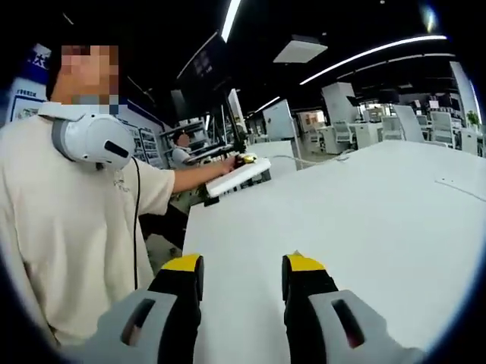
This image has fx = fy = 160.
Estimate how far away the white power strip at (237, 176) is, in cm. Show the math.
Actual size ≈ 23.2 cm
Endpoints: (208, 191), (269, 161)
Size in pixels = √((269 - 208)² + (191 - 161)²) = 68 px
Depth = focal length · actual size / size in pixels = 160 · 23.2 / 68 = 54.6 cm
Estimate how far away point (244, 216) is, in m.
0.340
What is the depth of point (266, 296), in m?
0.140
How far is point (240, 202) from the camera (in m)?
0.428
